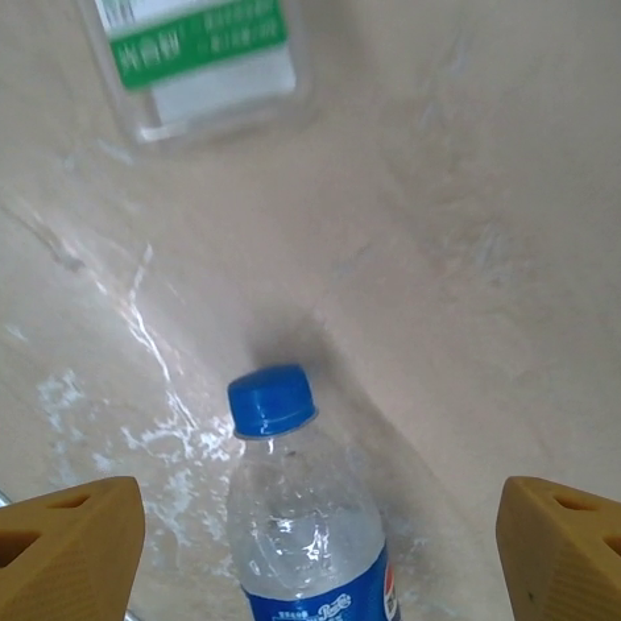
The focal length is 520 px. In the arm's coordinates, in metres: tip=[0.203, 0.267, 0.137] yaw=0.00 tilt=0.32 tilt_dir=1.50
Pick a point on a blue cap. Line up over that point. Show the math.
Blue cap: pixel (272, 402)
Going straight down, the gripper lands at: (316, 351)
Gap right in the image ≈ -0.015 m
Gap up in the image ≈ -0.010 m
Image right, in the arm's axes = (cos(yaw), sin(yaw)) = (cos(0.00), sin(0.00)) = (1.000, 0.000)
Image up, in the arm's axes = (-sin(yaw), cos(yaw)) = (0.000, 1.000)
Move = gap right × image right + gap up × image up = -0.015 × (1.000, 0.000) + (-0.010) × (0.000, 1.000) = (-0.015, -0.010) m
Goal = tip + move = (0.203, 0.267) + (-0.015, -0.010) = (0.188, 0.257) m
Length of the move = √((-0.015)² + (-0.010)²) = 0.018 m
Lined up before the move (within 0.02 m)? 0.018 < 0.02, so yes
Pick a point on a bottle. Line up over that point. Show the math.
Bottle: pixel (303, 521)
Going straight down, the gripper lands at: (316, 351)
Gap right in the image ≈ -0.004 m
Gap up in the image ≈ -0.050 m
Image right, in the arm's axes = (cos(yaw), sin(yaw)) = (cos(0.00), sin(0.00)) = (1.000, 0.000)
Image up, in the arm's axes = (-sin(yaw), cos(yaw)) = (0.000, 1.000)
Move = gap right × image right + gap up × image up = -0.004 × (1.000, 0.000) + (-0.050) × (0.000, 1.000) = (-0.004, -0.050) m
Goal = tip + move = (0.203, 0.267) + (-0.004, -0.050) = (0.199, 0.217) m
Length of the move = √((-0.004)² + (-0.050)²) = 0.050 m
Lined up before the move (within 0.02 m)? 0.050 ≥ 0.02, so no
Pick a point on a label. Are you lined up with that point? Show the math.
Label: pixel (160, 40)
Going straight down, the gripper lands at: (316, 351)
Gap right in the image ≈ -0.046 m
Gap up in the image ≈ 0.105 m
Image right, in the arm's axes = (cos(yaw), sin(yaw)) = (cos(0.00), sin(0.00)) = (1.000, 0.000)
Image up, in the arm's axes = (-sin(yaw), cos(yaw)) = (0.000, 1.000)
Move = gap right × image right + gap up × image up = -0.046 × (1.000, 0.000) + 0.105 × (0.000, 1.000) = (-0.046, 0.105) m
Goal = tip + move = (0.203, 0.267) + (-0.046, 0.105) = (0.157, 0.372) m
Length of the move = √((-0.046)² + 0.105²) = 0.115 m
Lined up (within 0.02 m)? 0.115 ≥ 0.02, so no
